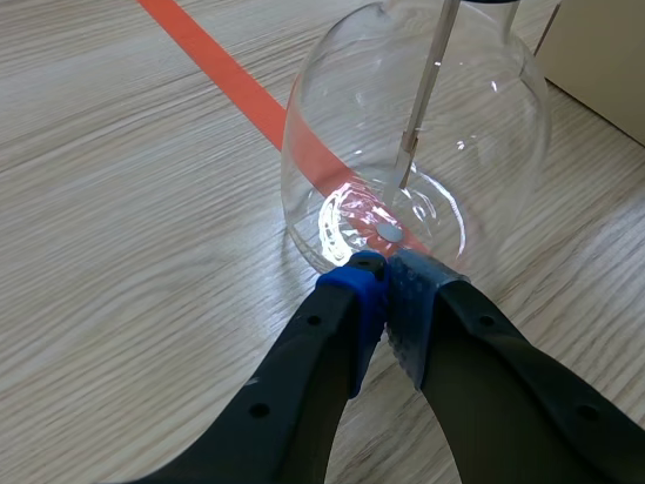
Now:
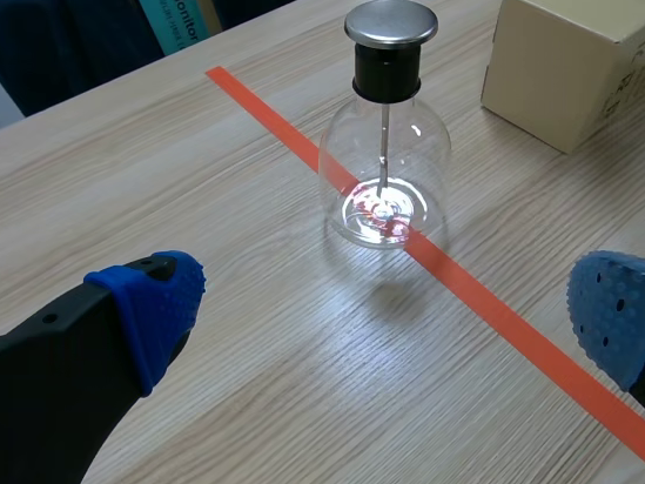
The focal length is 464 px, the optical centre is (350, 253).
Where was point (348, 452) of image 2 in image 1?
out of view
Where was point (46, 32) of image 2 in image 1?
out of view
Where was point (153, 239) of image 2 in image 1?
out of view
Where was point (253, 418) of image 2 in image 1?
out of view
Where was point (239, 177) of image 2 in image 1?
[137, 140]
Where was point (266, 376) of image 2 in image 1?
out of view
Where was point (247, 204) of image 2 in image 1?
[146, 191]
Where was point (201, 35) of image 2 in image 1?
out of view
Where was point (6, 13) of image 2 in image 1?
out of view
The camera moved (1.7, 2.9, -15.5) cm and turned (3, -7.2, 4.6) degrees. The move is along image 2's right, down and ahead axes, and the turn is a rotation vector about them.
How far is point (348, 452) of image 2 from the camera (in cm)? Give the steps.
Same point in image 1: out of view, so can't triangulate
Estimated depth ≈ 25.9 cm
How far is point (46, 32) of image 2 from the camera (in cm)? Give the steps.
Same point in image 1: out of view, so can't triangulate
Estimated depth ≈ 50.7 cm
